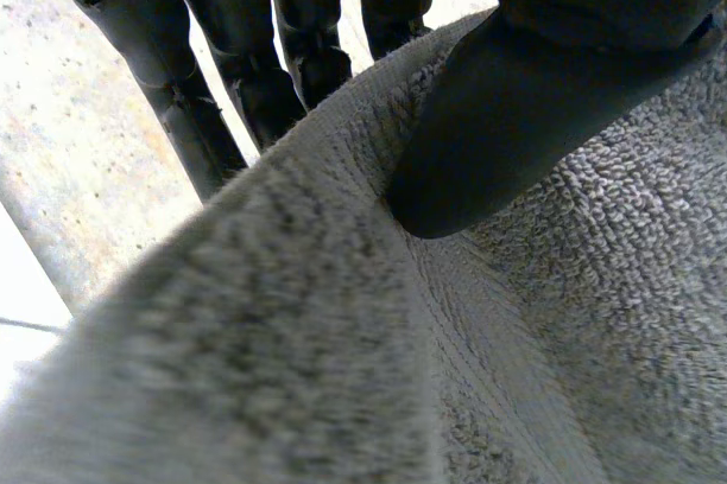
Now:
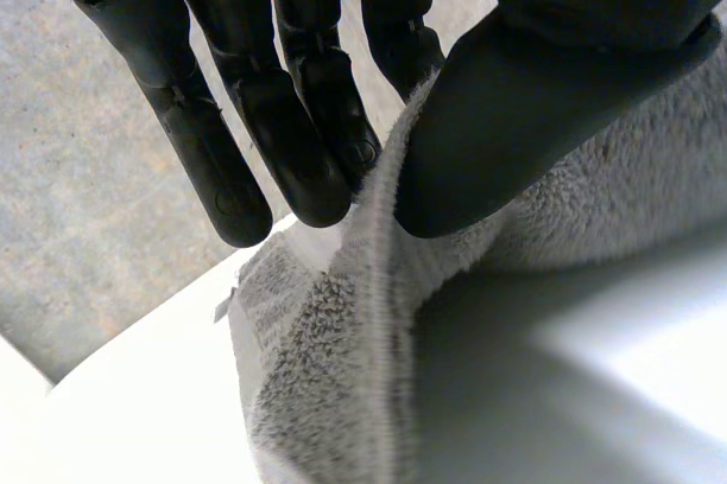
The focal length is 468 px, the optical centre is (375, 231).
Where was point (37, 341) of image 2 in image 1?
out of view
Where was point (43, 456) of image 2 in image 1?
out of view
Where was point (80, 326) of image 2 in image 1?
out of view
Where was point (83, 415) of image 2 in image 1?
out of view
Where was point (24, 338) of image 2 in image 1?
out of view
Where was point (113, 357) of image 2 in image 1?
out of view
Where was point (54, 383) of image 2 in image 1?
out of view
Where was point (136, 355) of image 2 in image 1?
out of view
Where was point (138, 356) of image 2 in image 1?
out of view
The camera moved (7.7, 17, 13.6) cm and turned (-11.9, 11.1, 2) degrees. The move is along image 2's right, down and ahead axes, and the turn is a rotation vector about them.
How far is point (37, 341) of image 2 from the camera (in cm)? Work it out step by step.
Match in image 1: out of view, so can't triangulate
Estimated depth ≈ 54.7 cm
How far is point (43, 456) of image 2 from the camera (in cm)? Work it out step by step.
Match in image 1: out of view, so can't triangulate
Estimated depth ≈ 36.6 cm
